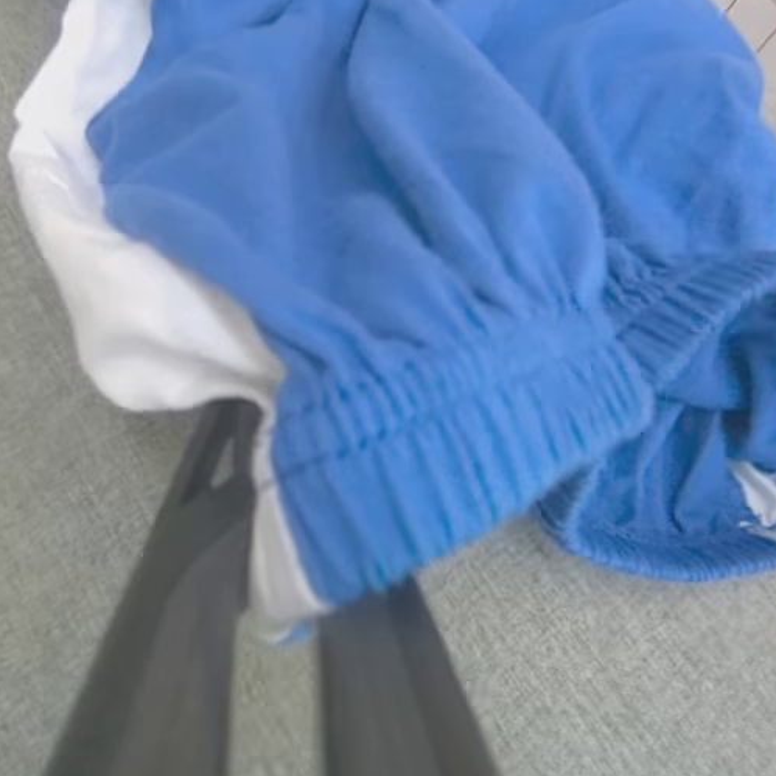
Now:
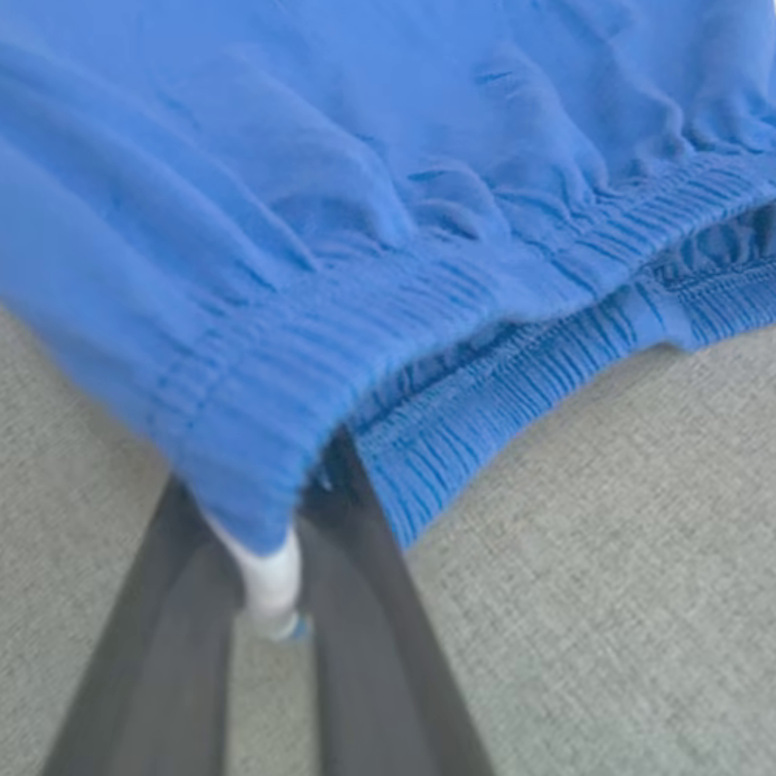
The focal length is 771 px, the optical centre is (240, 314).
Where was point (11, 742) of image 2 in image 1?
out of view
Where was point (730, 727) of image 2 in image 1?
out of view
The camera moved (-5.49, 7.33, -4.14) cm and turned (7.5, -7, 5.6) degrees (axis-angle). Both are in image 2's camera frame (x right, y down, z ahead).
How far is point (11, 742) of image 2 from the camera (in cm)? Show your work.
Match in image 1: out of view, so can't triangulate
Depth ≈ 15.3 cm
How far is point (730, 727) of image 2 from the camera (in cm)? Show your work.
Match in image 1: out of view, so can't triangulate
Depth ≈ 13.9 cm
